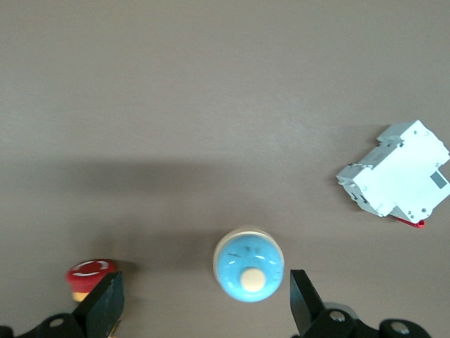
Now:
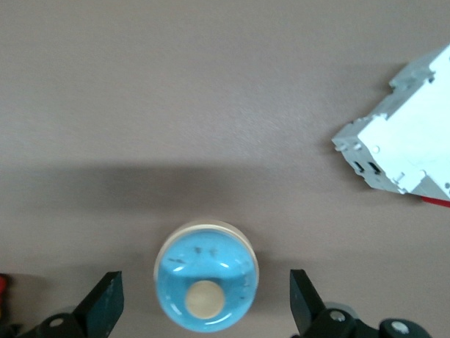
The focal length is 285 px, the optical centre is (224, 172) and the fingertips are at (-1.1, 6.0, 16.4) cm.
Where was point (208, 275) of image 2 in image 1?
[255, 264]
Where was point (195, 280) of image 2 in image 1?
[246, 267]
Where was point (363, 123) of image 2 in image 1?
[357, 170]
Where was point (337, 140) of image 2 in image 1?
[339, 177]
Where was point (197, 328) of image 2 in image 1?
[246, 298]
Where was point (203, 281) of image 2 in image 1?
[252, 268]
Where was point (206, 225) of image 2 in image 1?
[251, 231]
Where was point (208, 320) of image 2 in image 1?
[255, 293]
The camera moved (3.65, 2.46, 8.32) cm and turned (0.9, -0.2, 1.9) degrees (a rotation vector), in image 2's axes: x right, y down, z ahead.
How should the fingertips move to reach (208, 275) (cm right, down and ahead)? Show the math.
Same point in image 1: (255, 264)
Lens distortion: small
Without the rotation = (255, 264) rotated by (-0.9, 0.2, -1.9) degrees = (259, 268)
Parallax in x = 259 - 208 = 51 px
Pixels from centre = 259 - 224 = 35 px
Depth = (focal length * move right - pixels from centre * move ahead) / parallax = (285 * 3.65 - 35 * 8.32) / 51 = (1040.25 - 291.2) / 51 = 749.05 / 51 = 14.7 cm
Right of the camera = (x - centre x) * depth / focal length = (208 - 224) * 14.7 / 285 = -0.8 cm
Down from the camera = (y - centre y) * depth / focal length = (275 - 172) * 14.7 / 285 = 5.3 cm
Offset = (right, down, depth) - fingertips = (-0.8, 5.3, 14.7) - (-1.1, 6.0, 16.4) = (0.3, -0.7, -1.7) cm
Would closing now pinch that exact spot? yes
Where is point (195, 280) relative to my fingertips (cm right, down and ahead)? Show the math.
Same point in image 1: (246, 267)
Lens distortion: small
Without the rotation = (246, 267) rotated by (-0.9, 0.2, -1.9) degrees = (250, 271)
Parallax in x = 250 - 195 = 55 px
Pixels from centre = 250 - 224 = 26 px
Depth = (focal length * move right - pixels from centre * move ahead) / parallax = (285 * 3.65 - 26 * 8.32) / 55 = (1040.25 - 216.32) / 55 = 823.93 / 55 = 15.0 cm
Right of the camera = (x - centre x) * depth / focal length = (195 - 224) * 15.0 / 285 = -1.5 cm
Down from the camera = (y - centre y) * depth / focal length = (280 - 172) * 15.0 / 285 = 5.7 cm
Offset = (right, down, depth) - fingertips = (-1.5, 5.7, 15.0) - (-1.1, 6.0, 16.4) = (-0.4, -0.3, -1.4) cm
Would closing now pinch that exact spot? yes
